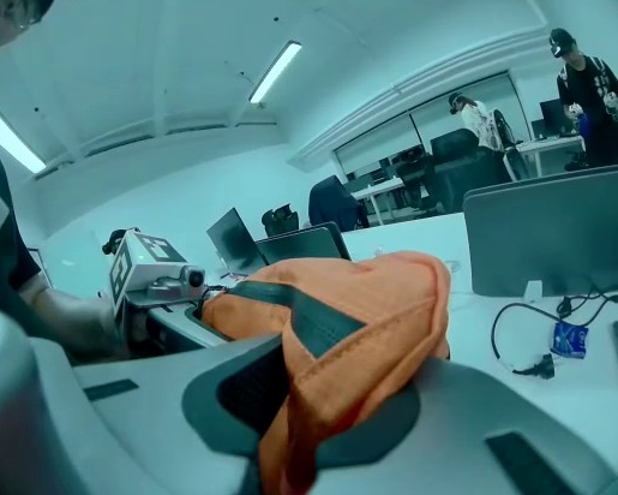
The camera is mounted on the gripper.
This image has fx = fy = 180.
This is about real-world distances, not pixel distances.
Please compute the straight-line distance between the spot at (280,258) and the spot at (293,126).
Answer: 3.76 m
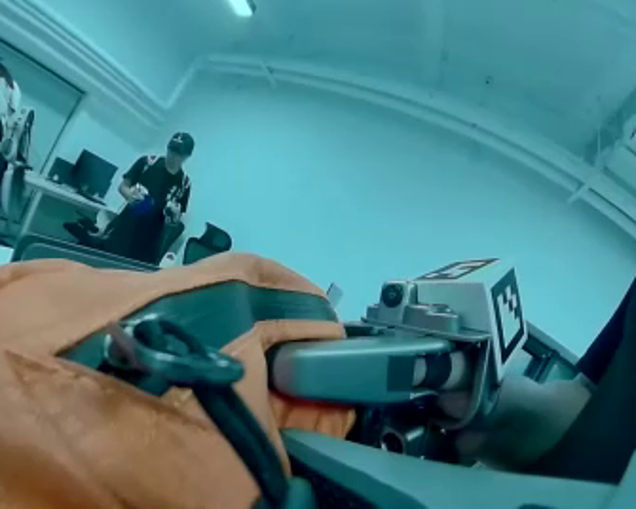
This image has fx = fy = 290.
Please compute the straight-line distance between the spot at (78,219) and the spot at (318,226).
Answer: 2.41 m
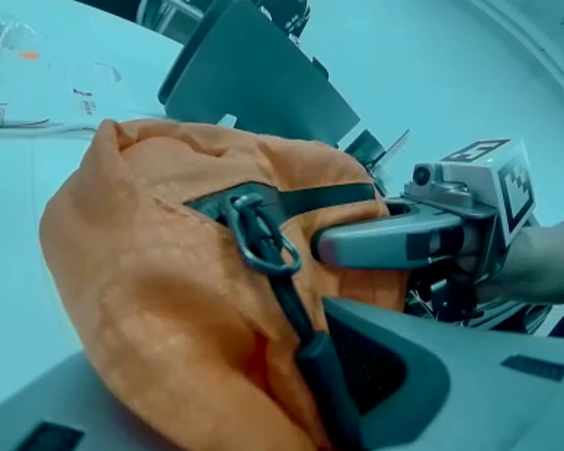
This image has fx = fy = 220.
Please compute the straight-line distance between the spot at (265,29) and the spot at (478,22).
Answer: 2.66 m
